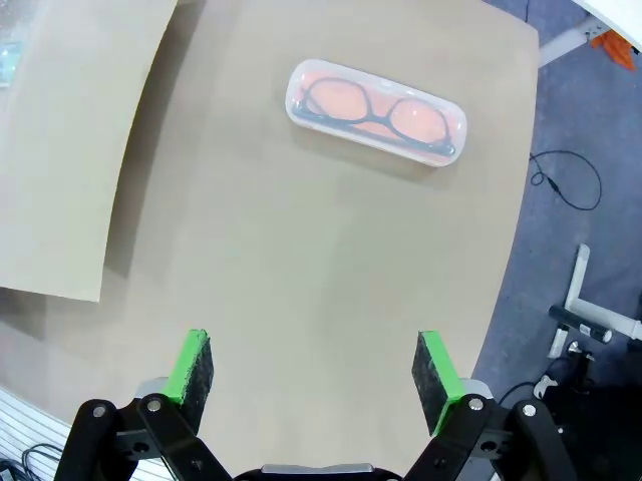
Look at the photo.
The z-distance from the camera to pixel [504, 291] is 49.9 in.
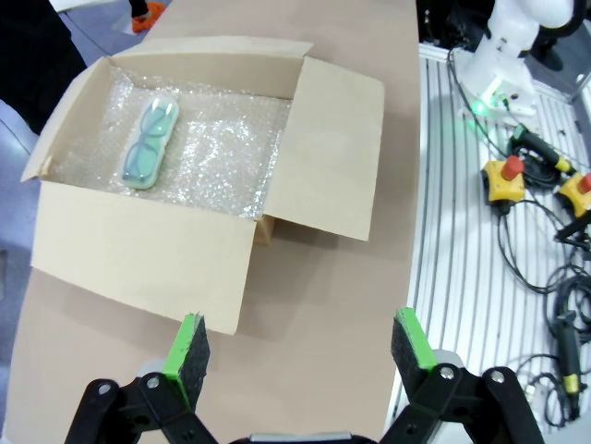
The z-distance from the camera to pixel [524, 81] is 25.1 in.
